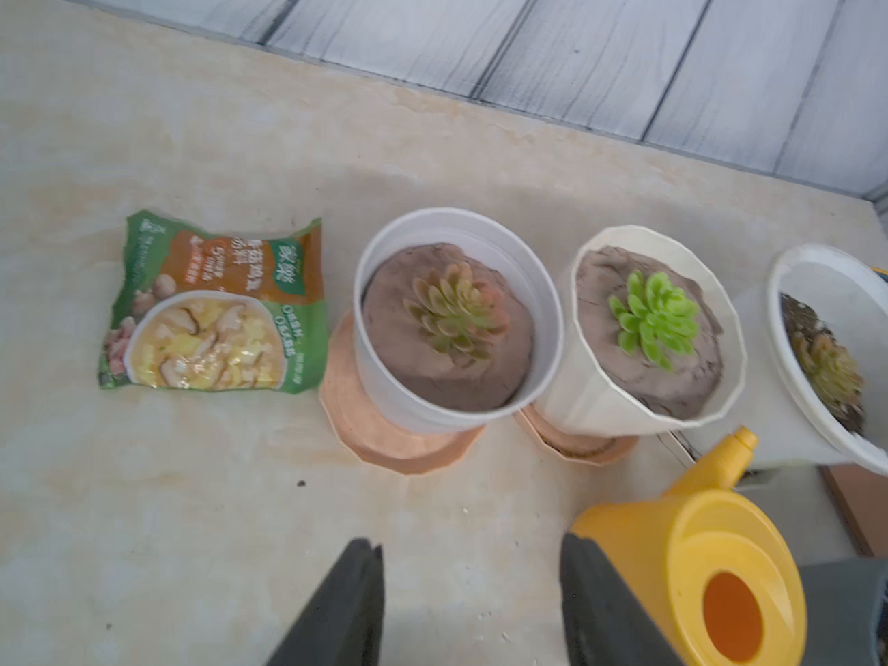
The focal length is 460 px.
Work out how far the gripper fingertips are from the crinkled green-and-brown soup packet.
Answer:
29.3 cm.
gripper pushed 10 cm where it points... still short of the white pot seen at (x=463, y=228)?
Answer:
Yes.
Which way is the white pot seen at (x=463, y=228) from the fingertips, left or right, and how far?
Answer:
0.4 cm to the right.
